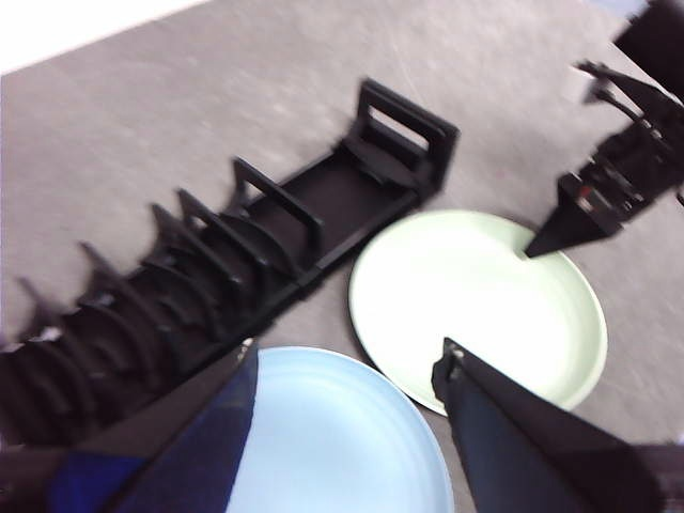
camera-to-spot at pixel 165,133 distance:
543 mm
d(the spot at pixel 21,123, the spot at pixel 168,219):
314 mm
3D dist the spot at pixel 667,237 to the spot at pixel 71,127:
636 mm
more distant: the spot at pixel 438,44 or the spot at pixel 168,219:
the spot at pixel 438,44
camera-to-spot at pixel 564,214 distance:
414 mm
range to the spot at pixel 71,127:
541 mm
